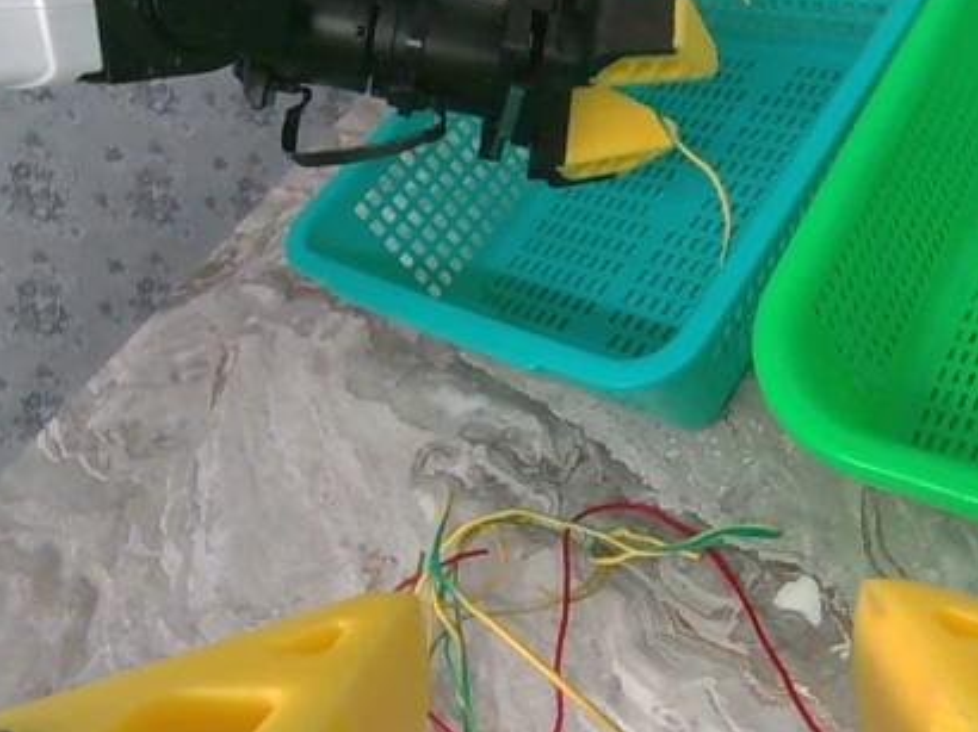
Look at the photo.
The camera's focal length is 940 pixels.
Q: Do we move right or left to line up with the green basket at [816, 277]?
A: Looks like right.
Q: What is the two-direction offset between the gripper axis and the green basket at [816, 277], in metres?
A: Shift 0.076 metres right and 0.089 metres down.
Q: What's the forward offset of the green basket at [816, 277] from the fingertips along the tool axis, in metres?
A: Roughly 0.271 metres.
